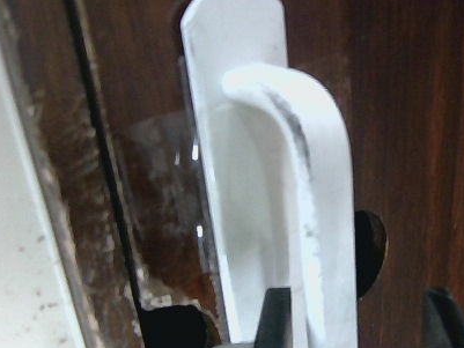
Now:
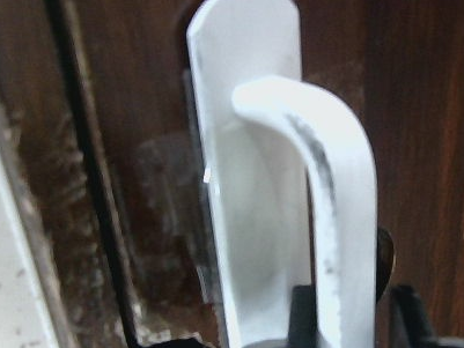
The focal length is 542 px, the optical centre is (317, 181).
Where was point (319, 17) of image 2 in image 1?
[306, 13]
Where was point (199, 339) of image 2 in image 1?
[198, 306]
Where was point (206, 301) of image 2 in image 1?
[204, 270]
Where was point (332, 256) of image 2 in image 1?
[311, 220]
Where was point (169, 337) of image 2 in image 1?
[170, 302]
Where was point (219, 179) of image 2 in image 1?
[212, 156]
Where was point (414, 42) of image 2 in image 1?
[398, 37]
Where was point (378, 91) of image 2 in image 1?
[365, 83]
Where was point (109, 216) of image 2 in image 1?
[115, 187]
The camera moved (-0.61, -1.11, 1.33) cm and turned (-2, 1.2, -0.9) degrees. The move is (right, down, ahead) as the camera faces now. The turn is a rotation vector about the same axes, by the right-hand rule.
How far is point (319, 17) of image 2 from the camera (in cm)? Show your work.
Match in image 1: (306, 13)
Lens distortion: small
Corrected for the turn = (306, 13) rotated by (2, -1.2, 0.9) degrees = (297, -8)
Parallax in y = -8 - 17 = -25 px
Pixels from centre = -8 - 181 = -189 px
Depth = (focal length * move down - pixels from centre * move ahead) / parallax = (542 * (-1.11) - (-189) * 1.33) / (-25) = (-601.62 - (-251.37)) / (-25) = -350.25 / (-25) = 14.0 cm
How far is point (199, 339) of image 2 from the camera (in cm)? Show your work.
Match in image 1: (198, 306)
Lens distortion: small
Corrected for the turn = (198, 306) rotated by (2, -1.2, 0.9) degrees = (185, 285)
Parallax in y = 285 - 339 = -54 px
Pixels from centre = 285 - 181 = 104 px
Depth = (focal length * move down - pixels from centre * move ahead) / parallax = (542 * (-1.11) - 104 * 1.33) / (-54) = (-601.62 - 138.32) / (-54) = -739.94 / (-54) = 13.7 cm
